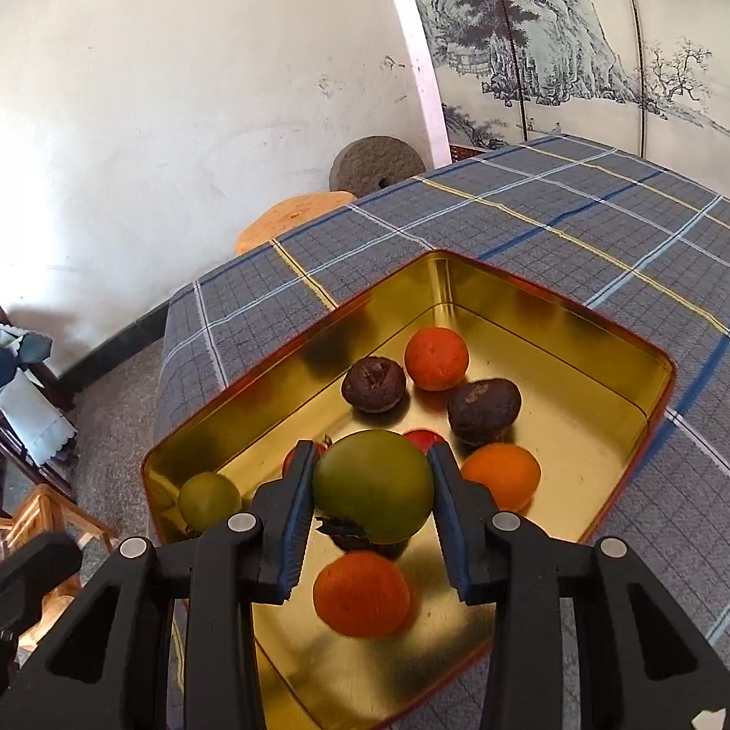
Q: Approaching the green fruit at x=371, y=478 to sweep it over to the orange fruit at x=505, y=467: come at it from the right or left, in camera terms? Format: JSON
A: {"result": "left"}
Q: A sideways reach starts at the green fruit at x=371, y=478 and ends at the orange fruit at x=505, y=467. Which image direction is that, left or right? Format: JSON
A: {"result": "right"}
